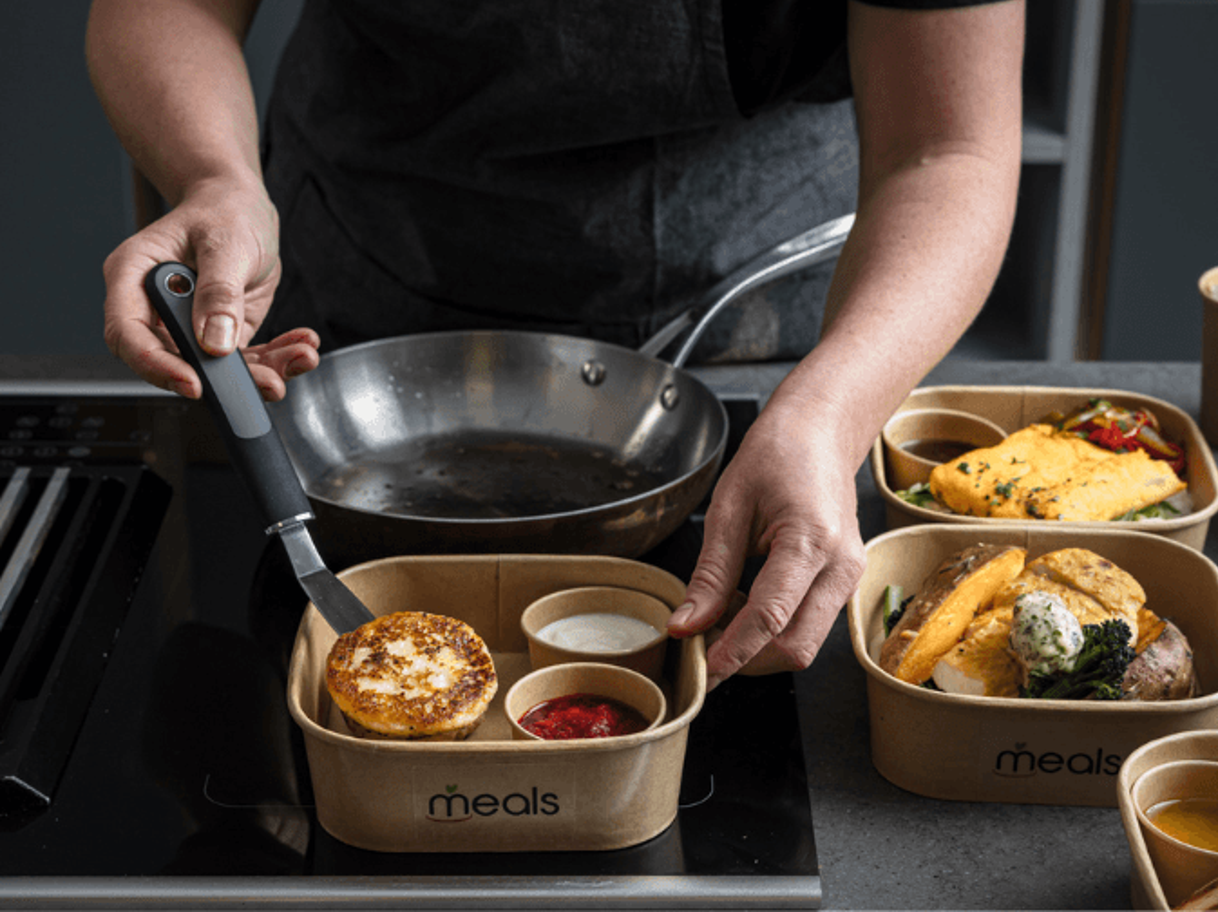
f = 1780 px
- Which is the more distant of the square kraft food tray seen at 491,762 and the metal spatula?
- The metal spatula.
- Which is the more distant of the stainless steel frying pan and the seared pancake?
- The stainless steel frying pan.
- Which is the more distant of the surface at 134,543 and the surface at 71,782?
- The surface at 134,543.
- Distance between the metal spatula seen at 254,447 and the stainless steel frying pan seen at 516,433 please
I need it in inches.
- About 9.1 inches.
- Let me know the depth of the surface at 732,192. I need it in inches.
- About 47.9 inches.
